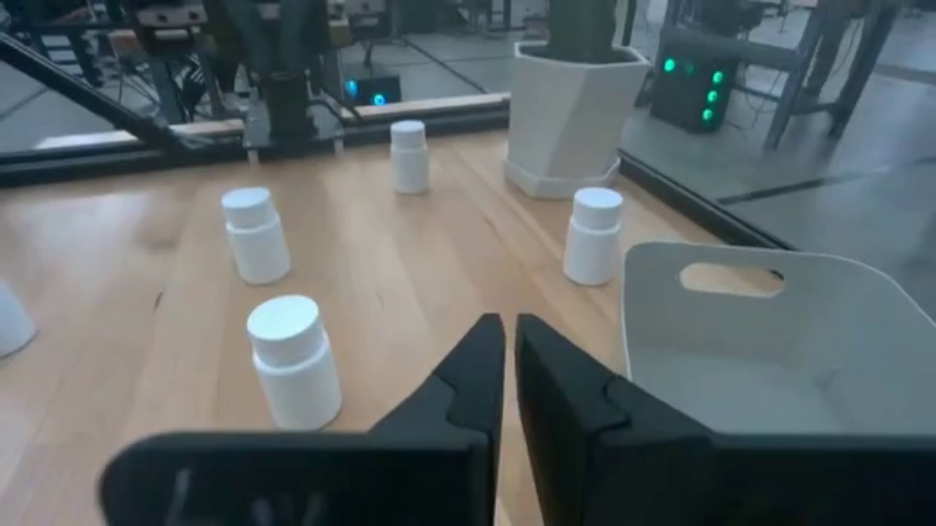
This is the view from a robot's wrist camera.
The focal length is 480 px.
If the items were listed from top to bottom as they appear in the image, would the bottle at pixel (294,360) come after the white cap at pixel (249,206)?
Yes
If you ran a tape measure from the lens to each object, which of the bottle at pixel (294,360) or the white cap at pixel (249,206) would give the smaller reading?
The bottle
If two balls were rolled at equal speed straight from the camera, one to the bottle at pixel (294,360) and one to the white cap at pixel (249,206), which object would be hit later, the bottle at pixel (294,360) or the white cap at pixel (249,206)?
The white cap
When the bottle at pixel (294,360) is dragged toward the photo's centre, which side of it leads, left or right?
Right
